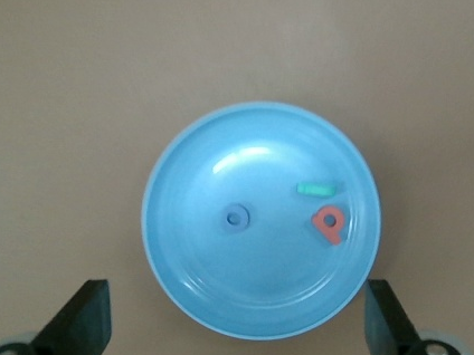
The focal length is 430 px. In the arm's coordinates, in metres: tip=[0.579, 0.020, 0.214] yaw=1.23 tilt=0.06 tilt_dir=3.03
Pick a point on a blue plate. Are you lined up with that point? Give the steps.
Blue plate: pixel (261, 218)
Where the gripper would land: (258, 190)
Offset right in the image ~ 0.001 m
Offset up in the image ~ -0.025 m
Image right, in the arm's axes = (cos(yaw), sin(yaw)) = (cos(1.23), sin(1.23)) = (0.334, 0.942)
Image up, in the arm's axes = (-sin(yaw), cos(yaw)) = (-0.942, 0.334)
Move = offset right * image right + offset up * image up = 0.001 * (0.334, 0.942) + (-0.025) * (-0.942, 0.334) = (0.024, -0.007) m
Goal = tip + move = (0.579, 0.020) + (0.024, -0.007) = (0.603, 0.013) m
Length of the move = sqrt(0.024**2 + (-0.007)**2) = 0.025 m
Lined up (within 0.02 m)? 0.025 >= 0.02, so no
